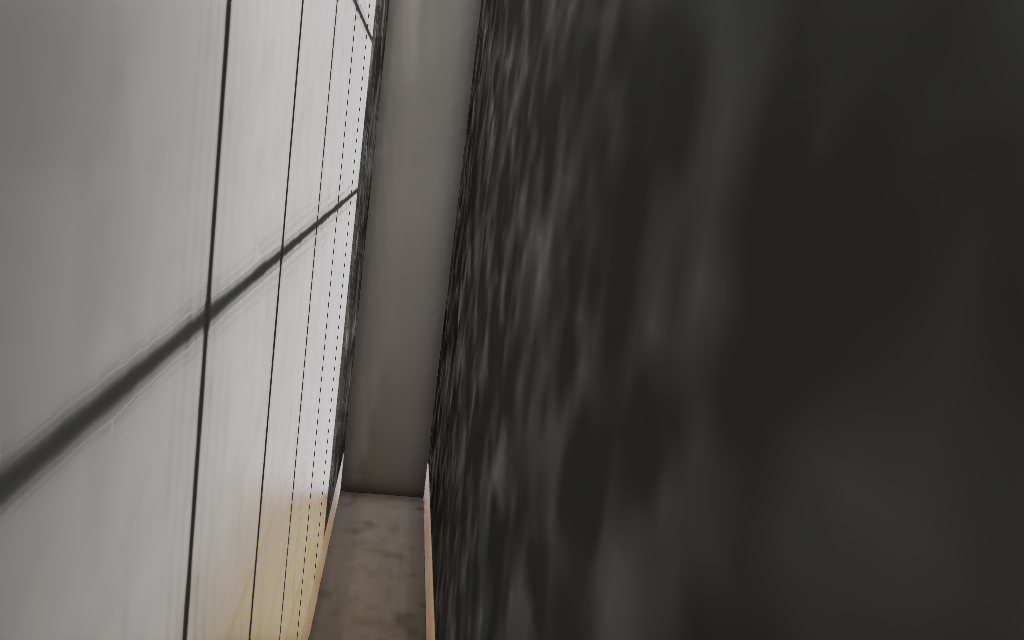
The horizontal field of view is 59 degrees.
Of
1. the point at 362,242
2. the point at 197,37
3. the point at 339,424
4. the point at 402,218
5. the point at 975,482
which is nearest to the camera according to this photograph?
the point at 975,482

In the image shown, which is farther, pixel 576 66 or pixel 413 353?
pixel 413 353

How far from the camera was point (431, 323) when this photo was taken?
128.6cm

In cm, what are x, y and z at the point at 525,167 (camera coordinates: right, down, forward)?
(0.8, -9.1, 54.3)

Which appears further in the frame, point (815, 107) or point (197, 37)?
point (197, 37)

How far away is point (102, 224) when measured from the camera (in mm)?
164

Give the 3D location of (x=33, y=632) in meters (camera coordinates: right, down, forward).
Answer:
(-0.080, 0.052, 0.152)

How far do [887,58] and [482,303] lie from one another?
60.0 centimetres

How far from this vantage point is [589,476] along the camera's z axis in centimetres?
29.1

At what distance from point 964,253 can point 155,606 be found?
0.212 m

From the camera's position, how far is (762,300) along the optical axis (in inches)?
6.60

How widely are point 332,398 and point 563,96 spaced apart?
54.1cm

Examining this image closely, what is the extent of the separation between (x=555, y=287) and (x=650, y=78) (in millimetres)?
139

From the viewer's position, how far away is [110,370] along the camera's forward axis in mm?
178

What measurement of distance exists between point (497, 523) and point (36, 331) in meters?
0.379

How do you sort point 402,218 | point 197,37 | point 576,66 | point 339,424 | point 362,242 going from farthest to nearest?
point 402,218 → point 362,242 → point 339,424 → point 576,66 → point 197,37

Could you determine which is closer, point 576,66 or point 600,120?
point 600,120

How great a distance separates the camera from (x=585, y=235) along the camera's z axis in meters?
0.339

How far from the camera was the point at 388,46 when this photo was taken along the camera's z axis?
47.59 inches

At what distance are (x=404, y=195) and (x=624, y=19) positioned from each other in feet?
3.139

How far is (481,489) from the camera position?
23.29 inches

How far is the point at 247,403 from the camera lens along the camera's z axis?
0.356 metres

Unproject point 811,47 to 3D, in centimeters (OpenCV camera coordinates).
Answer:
(5.2, -4.7, 15.8)
